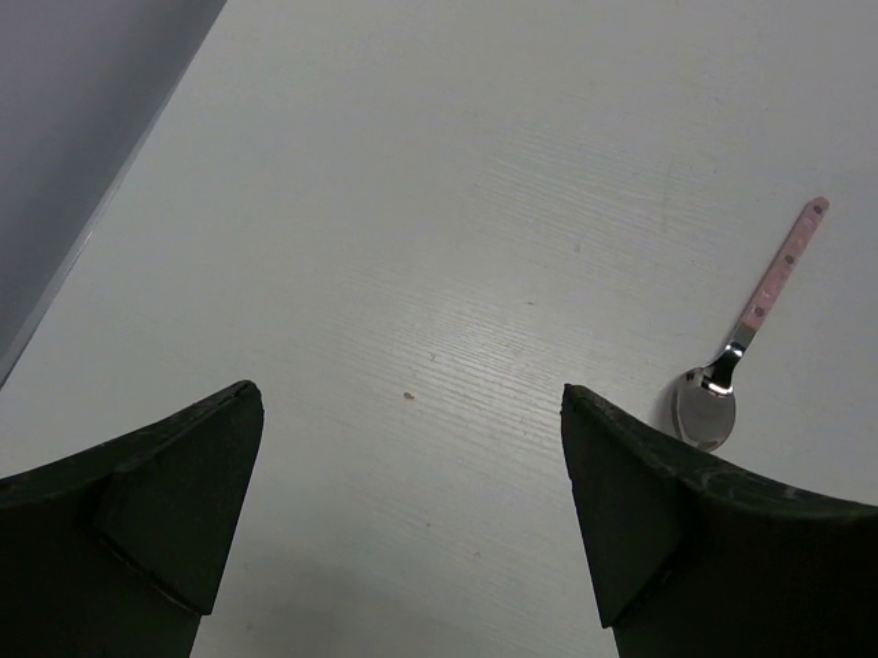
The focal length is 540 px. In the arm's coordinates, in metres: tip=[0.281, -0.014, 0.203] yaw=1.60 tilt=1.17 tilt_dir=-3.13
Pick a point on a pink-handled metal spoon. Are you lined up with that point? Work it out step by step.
Pink-handled metal spoon: pixel (703, 400)
Going straight down, the gripper lands at: (412, 447)
Offset right in the image ≈ 0.175 m
Offset up in the image ≈ 0.026 m
Image right, in the arm's axes = (cos(yaw), sin(yaw)) = (cos(1.60), sin(1.60)) = (-0.029, 1.000)
Image up, in the arm's axes = (-sin(yaw), cos(yaw)) = (-1.000, -0.029)
Move = offset right * image right + offset up * image up = 0.175 * (-0.029, 1.000) + 0.026 * (-1.000, -0.029) = (-0.031, 0.174) m
Target = tip + move = (0.281, -0.014) + (-0.031, 0.174) = (0.250, 0.160) m
Distance to move = sqrt((-0.031)^2 + 0.174^2) = 0.177 m
Lined up (within 0.02 m)? 0.177 >= 0.02, so no
